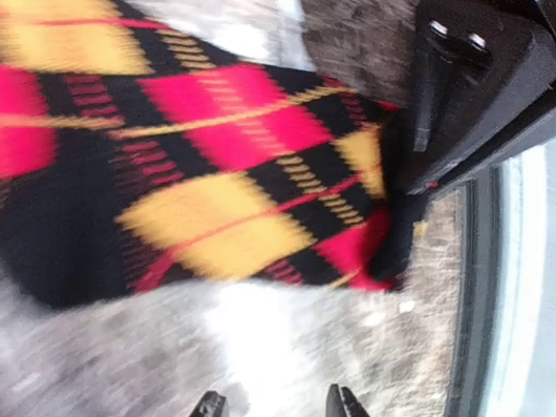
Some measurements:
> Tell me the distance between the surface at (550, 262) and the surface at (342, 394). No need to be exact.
26 cm
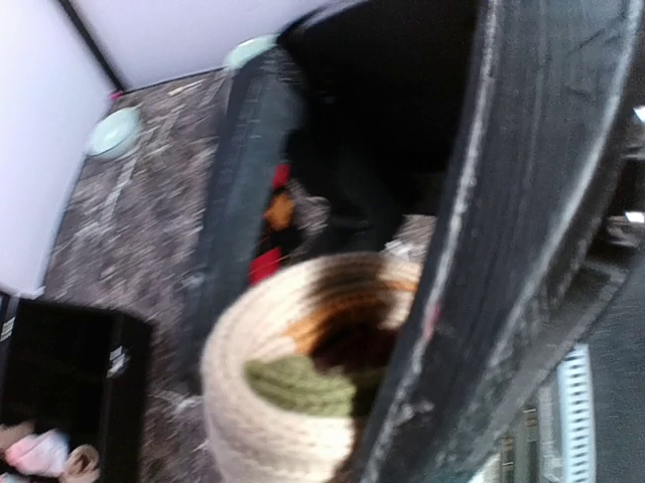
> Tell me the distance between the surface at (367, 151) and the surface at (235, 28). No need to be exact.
74 cm
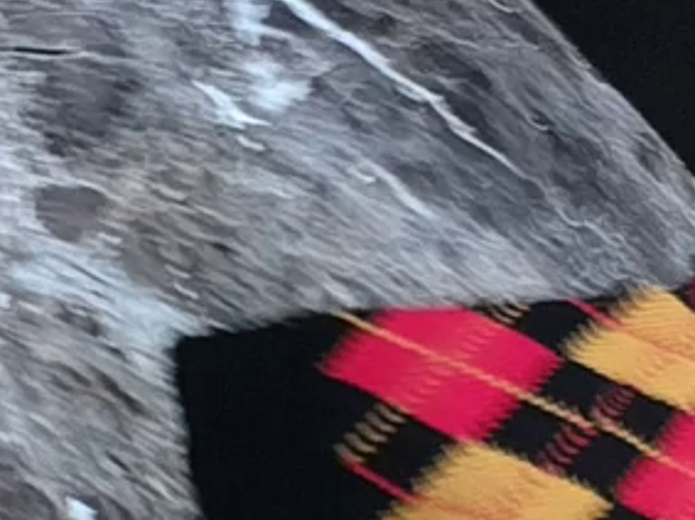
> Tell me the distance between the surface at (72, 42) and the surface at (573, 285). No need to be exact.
14 cm
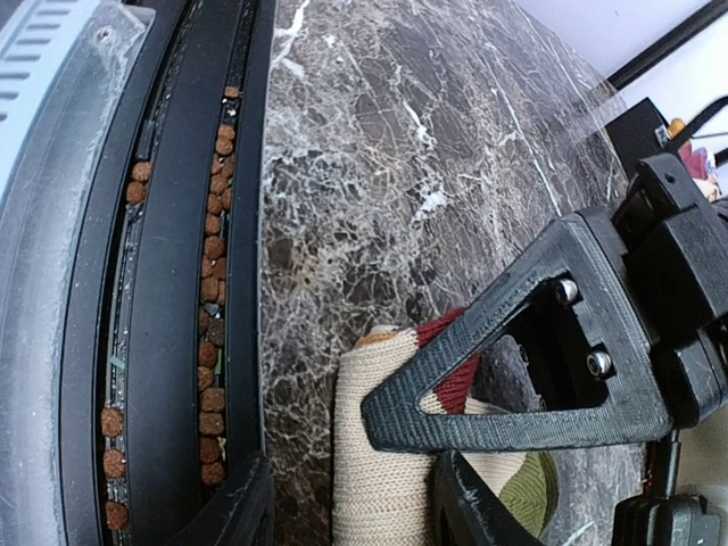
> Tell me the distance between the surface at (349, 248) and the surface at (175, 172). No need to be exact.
7 cm
